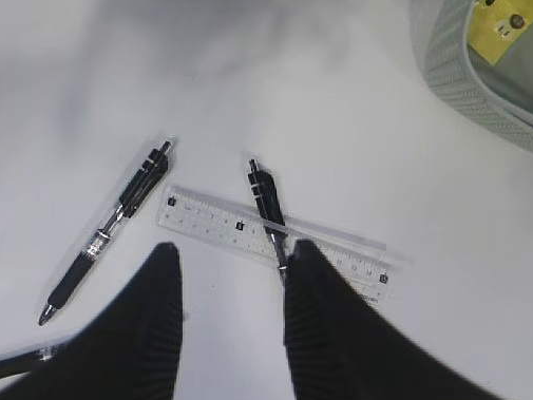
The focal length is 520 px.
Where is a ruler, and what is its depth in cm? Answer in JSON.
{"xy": [219, 223], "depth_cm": 35.6}
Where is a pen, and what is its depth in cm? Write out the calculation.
Pixel: (155, 167)
Edges: (42, 325), (170, 145)
Apparent size = sqrt((170 - 42)^2 + (325 - 145)^2) = 221 px
True size ≈ 14.6 cm
Distance = focal length * true size / apparent size = 520 * 14.6 / 221 = 34.4 cm
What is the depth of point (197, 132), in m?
0.359
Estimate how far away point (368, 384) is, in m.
0.067
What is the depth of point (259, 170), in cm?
35.2
